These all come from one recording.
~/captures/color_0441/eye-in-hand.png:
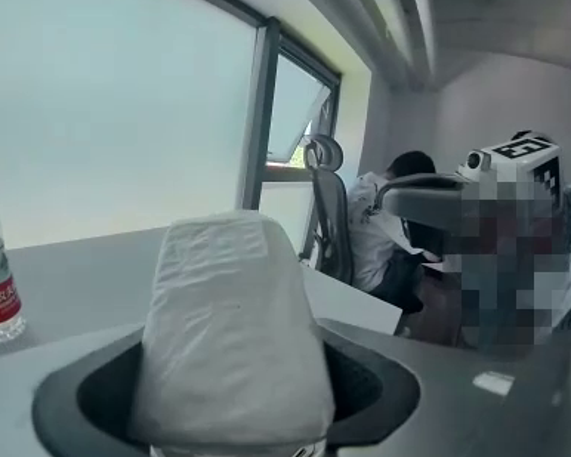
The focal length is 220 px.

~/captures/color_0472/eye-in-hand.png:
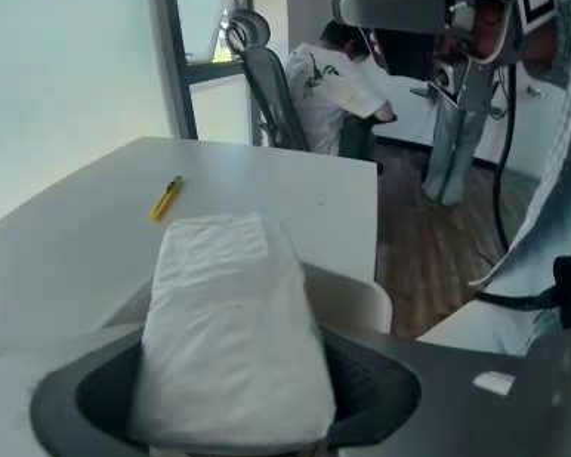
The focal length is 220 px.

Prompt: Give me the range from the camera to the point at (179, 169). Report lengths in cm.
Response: 37.1

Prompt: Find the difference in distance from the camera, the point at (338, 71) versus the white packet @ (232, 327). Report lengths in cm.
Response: 70.6

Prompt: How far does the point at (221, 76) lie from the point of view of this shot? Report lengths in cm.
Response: 122.4

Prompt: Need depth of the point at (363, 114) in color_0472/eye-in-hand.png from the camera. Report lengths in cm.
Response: 83.2

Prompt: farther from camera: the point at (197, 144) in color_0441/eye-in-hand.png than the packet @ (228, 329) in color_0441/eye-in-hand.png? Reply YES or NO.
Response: YES

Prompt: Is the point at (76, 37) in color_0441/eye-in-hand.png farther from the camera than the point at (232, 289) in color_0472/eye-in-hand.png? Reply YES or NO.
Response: YES

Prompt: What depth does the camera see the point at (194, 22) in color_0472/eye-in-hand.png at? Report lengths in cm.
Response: 101.7

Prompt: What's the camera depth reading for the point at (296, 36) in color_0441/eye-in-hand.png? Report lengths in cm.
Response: 112.2

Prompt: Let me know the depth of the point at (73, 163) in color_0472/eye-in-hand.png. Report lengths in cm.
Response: 56.8

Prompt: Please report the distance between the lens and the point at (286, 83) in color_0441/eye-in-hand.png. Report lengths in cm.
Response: 140.7

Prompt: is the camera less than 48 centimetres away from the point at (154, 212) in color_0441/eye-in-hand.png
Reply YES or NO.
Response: NO

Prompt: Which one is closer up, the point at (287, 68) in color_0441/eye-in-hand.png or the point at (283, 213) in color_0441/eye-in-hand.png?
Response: point at (287, 68) in color_0441/eye-in-hand.png

